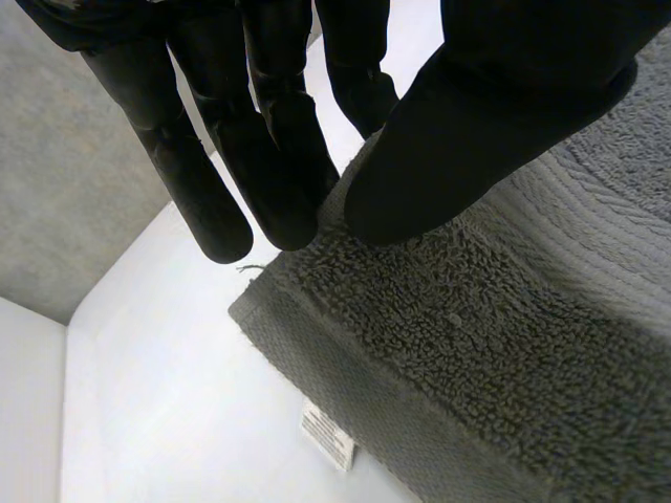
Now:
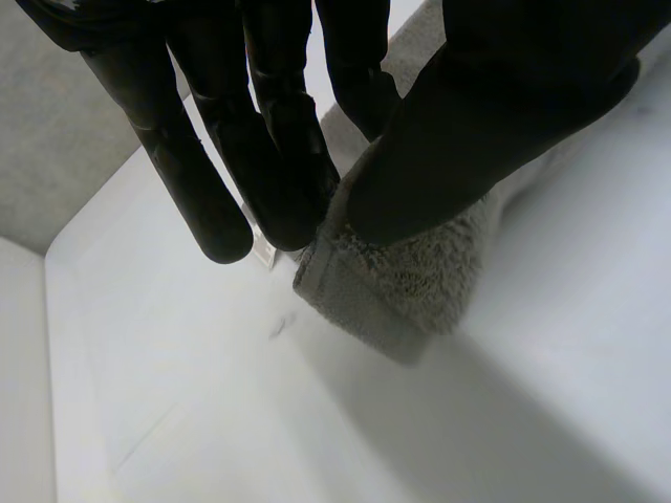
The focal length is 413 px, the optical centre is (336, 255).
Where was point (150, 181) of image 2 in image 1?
[179, 241]
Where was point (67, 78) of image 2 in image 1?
[93, 135]
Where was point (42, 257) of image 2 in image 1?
[65, 326]
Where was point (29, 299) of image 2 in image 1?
[46, 379]
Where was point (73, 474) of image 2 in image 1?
out of view
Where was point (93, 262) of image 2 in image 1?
[116, 336]
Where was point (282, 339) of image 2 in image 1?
[354, 475]
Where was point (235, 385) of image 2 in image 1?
out of view
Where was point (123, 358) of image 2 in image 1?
[142, 472]
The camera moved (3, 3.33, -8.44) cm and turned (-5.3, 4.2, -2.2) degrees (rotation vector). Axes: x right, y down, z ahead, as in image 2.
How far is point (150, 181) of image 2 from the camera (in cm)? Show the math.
In image 1: (179, 241)
Lens distortion: small
With the camera's turn undone = (179, 241) rotated by (5.3, -4.2, 2.2) degrees = (143, 195)
Parallax in y = 195 - 181 = 14 px
Pixels from centre = 195 - 255 = -60 px
Depth = (focal length * move down - pixels from centre * move ahead) / parallax = (413 * 3.33 - (-60) * (-8.44)) / 14 = (1375.29 - 506.4) / 14 = 868.89 / 14 = 62.1 cm
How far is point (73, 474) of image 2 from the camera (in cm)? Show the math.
In image 1: out of view, so can't triangulate
Estimated depth ~ 37.4 cm
